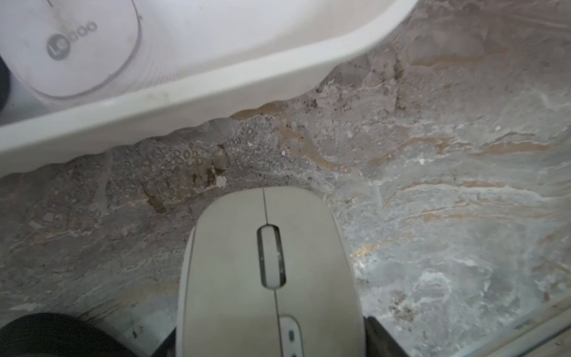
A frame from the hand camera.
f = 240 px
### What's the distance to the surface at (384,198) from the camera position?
14.3 centimeters

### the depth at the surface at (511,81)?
16.0 centimeters

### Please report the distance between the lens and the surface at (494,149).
15.6 centimeters

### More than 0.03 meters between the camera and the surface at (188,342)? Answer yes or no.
yes

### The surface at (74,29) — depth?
8.9 centimeters

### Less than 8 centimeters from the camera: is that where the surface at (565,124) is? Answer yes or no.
no

